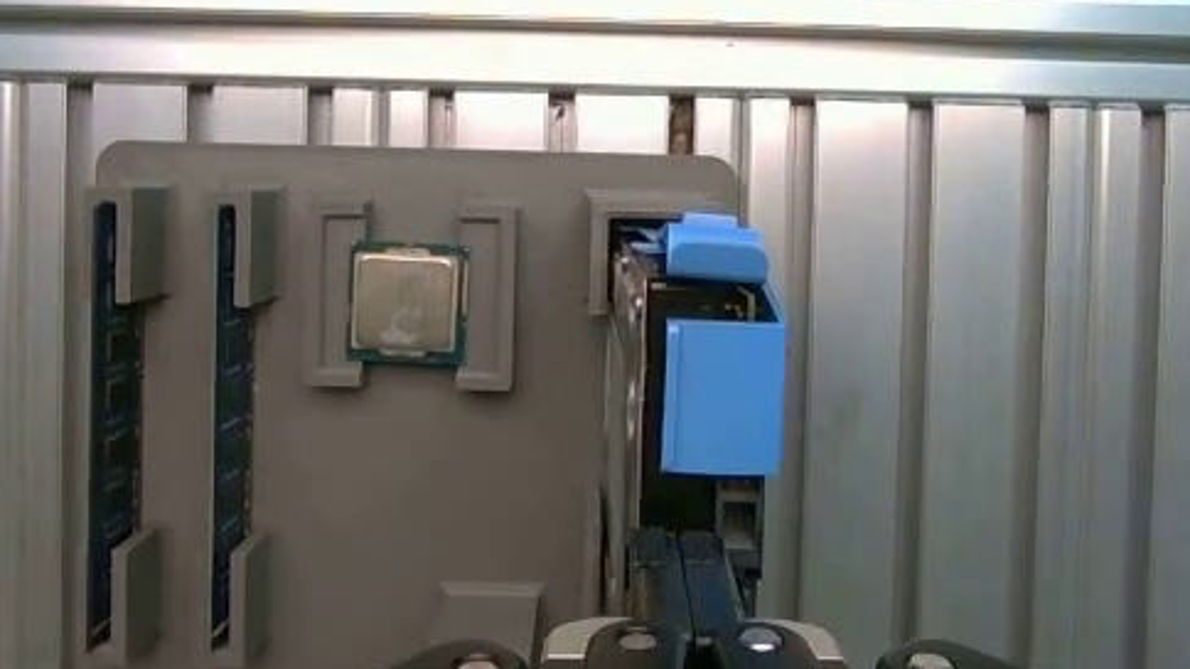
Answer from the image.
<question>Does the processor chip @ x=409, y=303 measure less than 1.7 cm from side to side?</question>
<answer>No</answer>
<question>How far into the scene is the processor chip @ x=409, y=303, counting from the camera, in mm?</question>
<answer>301</answer>
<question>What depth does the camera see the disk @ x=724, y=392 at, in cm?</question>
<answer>16.4</answer>
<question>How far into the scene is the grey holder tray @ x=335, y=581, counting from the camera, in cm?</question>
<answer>31.6</answer>
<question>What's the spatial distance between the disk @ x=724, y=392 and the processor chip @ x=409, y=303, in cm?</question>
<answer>16.1</answer>
